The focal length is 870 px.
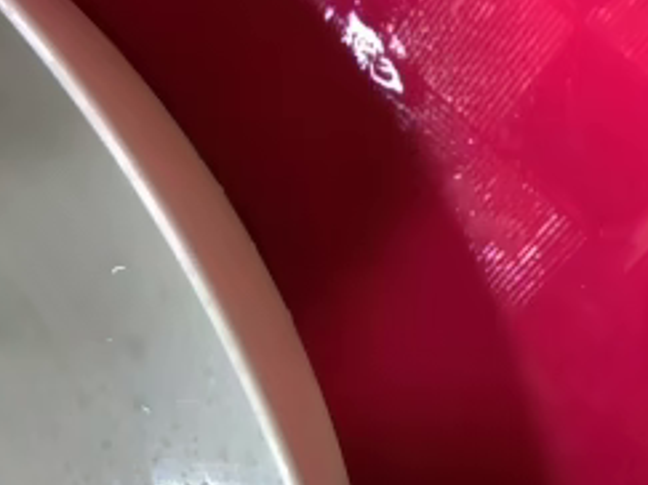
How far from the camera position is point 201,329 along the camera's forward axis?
93mm

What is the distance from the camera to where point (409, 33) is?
80mm

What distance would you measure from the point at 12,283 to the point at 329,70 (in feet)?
0.156

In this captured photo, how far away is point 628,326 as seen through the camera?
0.249 feet

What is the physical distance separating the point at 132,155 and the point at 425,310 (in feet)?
0.108

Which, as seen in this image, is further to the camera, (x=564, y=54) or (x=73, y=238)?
(x=73, y=238)

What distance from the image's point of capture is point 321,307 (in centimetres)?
9.1

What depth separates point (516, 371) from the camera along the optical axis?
8.2 centimetres

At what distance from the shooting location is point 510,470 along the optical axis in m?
0.084

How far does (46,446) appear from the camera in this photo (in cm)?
10.8

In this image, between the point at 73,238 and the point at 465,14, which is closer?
the point at 465,14

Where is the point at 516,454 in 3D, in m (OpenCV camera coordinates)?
(0.019, 0.021, 0.084)

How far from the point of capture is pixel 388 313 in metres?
0.087

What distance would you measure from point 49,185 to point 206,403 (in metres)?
0.030

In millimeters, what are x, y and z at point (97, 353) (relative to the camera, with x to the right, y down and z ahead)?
(-26, 13, 100)

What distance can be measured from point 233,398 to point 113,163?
1.10 inches

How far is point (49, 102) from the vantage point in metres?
0.095

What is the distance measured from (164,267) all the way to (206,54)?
0.89 inches

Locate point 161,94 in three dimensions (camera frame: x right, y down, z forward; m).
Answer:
(-0.017, -0.016, 0.094)

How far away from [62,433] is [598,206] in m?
0.070
